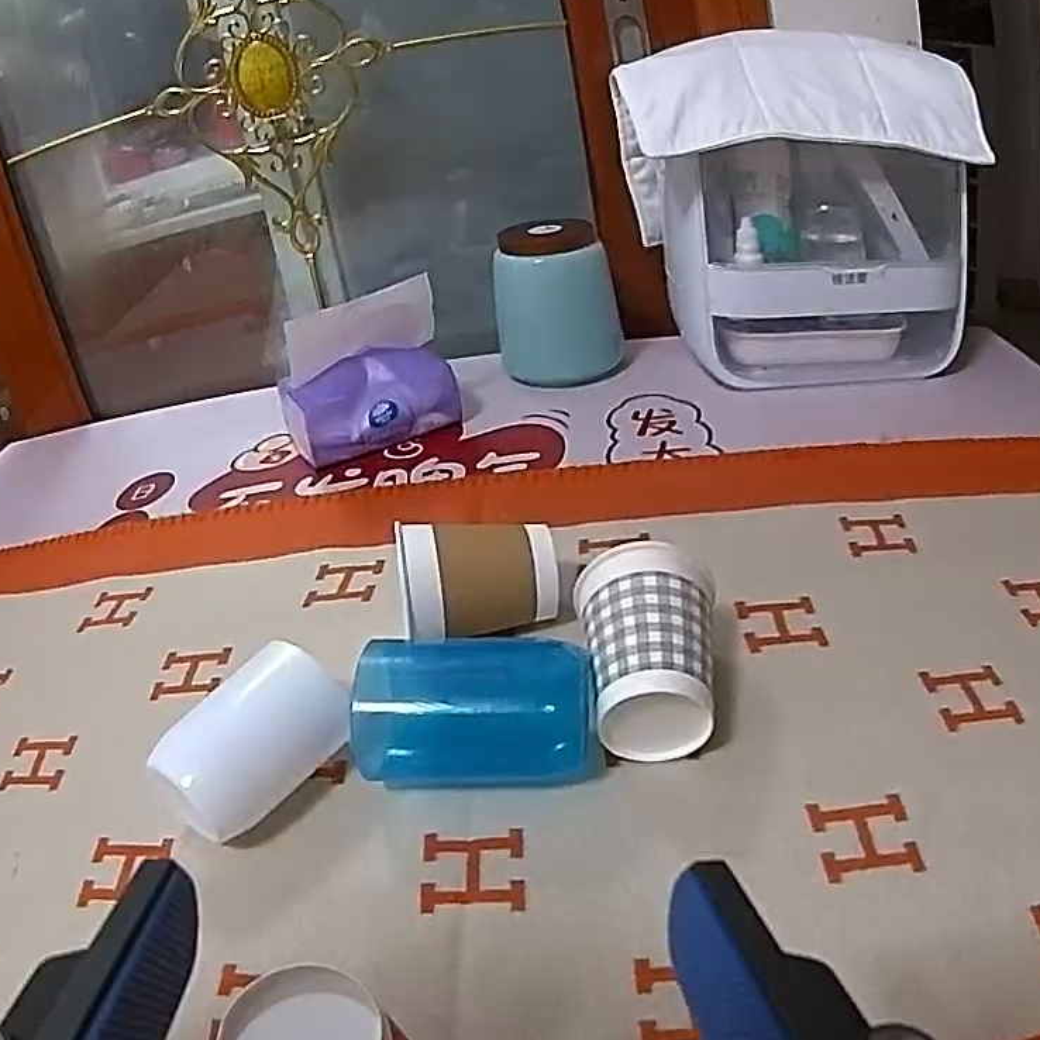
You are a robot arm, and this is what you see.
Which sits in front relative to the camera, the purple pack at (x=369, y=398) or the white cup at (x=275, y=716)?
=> The white cup.
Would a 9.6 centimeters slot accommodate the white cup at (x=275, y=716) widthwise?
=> Yes.
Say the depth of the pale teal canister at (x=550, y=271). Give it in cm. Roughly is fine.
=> 67 centimeters.
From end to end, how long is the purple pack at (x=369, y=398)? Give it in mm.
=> 143 millimeters.
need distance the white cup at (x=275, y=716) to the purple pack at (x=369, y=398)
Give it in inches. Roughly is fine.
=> 14 inches.
